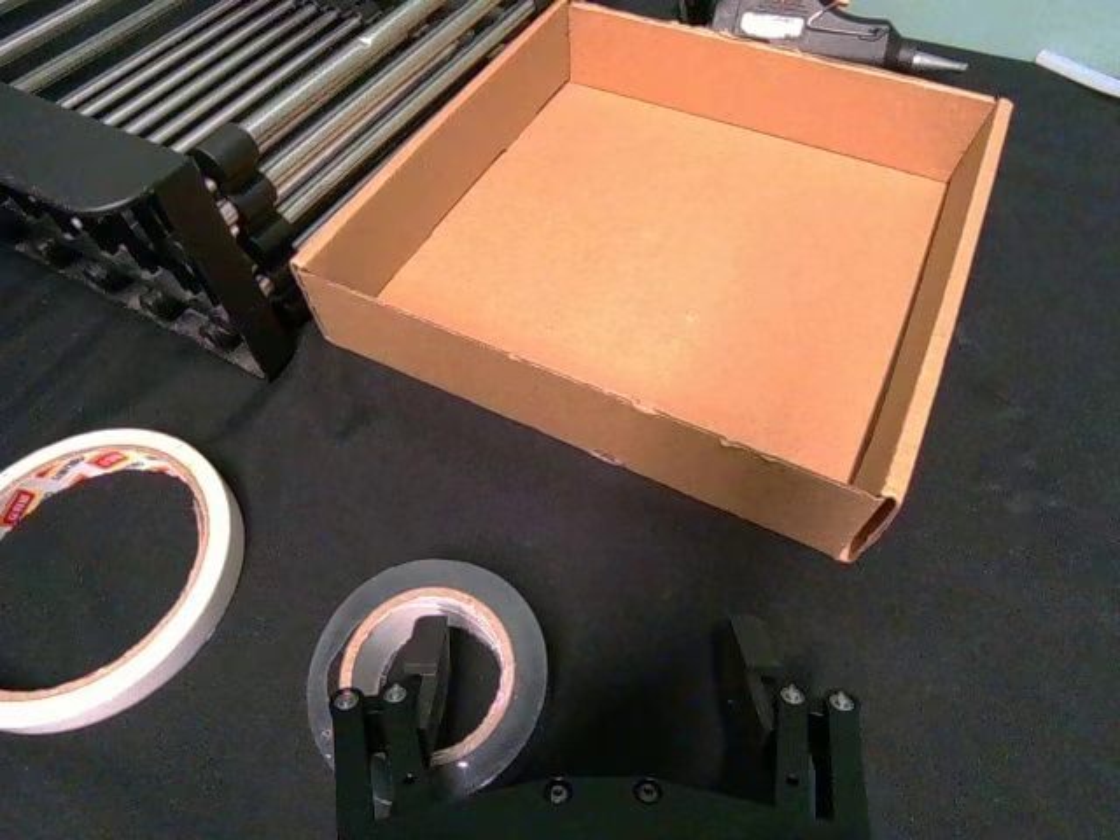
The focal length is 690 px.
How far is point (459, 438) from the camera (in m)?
0.234
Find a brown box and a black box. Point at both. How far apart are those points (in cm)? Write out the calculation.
Brown box: pixel (578, 394), depth ≈ 20.4 cm
Black box: pixel (140, 195), depth ≈ 17.5 cm
Offset across the image ≈ 12.3 cm
Depth offset = 20.4 − 17.5 = 2.9 cm
Total distance = √(offset across the image² + depth offset²) = √(12.3² + 2.9²) = 12.6 cm
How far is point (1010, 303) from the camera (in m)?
0.260
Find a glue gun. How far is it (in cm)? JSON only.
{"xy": [825, 27], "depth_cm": 32.8}
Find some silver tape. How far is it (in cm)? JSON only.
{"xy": [510, 637], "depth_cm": 18.5}
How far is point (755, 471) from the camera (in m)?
0.191
